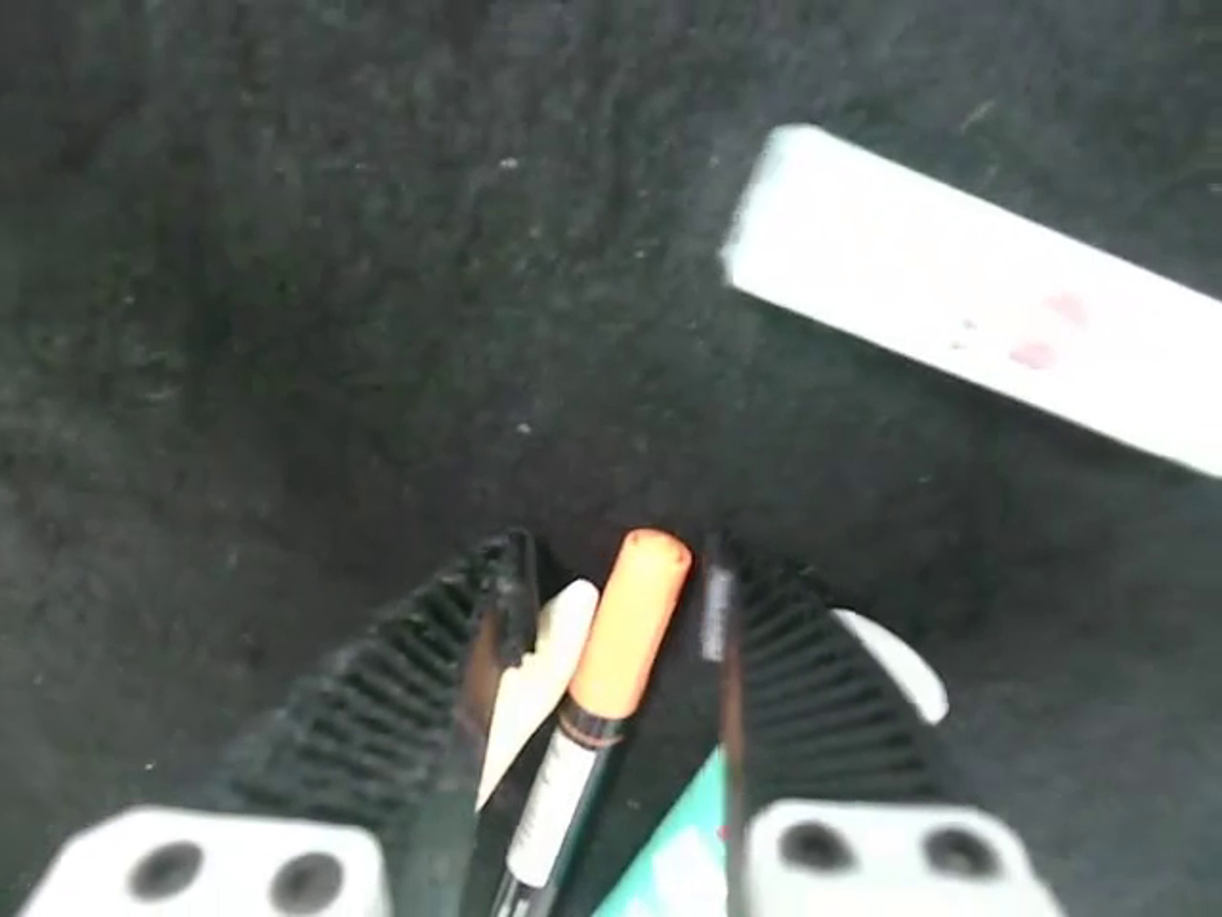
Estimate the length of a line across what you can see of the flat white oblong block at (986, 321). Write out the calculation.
Actual span: about 1.9 cm
Edges: (964, 379), (1027, 221)
Apparent span = sqrt((1027 - 964)^2 + (379 - 221)^2) = 170 px
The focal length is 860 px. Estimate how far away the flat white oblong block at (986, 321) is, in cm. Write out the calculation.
Distance from the camera = focal length * actual span / apparent span = 860 * 1.9 / 170 = 9.6 cm
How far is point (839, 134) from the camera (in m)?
0.105
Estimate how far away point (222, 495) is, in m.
0.130
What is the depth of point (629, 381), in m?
0.120
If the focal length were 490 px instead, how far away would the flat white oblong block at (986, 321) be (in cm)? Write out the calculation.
Distance from the camera = focal length * actual span / apparent span = 490 * 1.9 / 170 = 5.5 cm
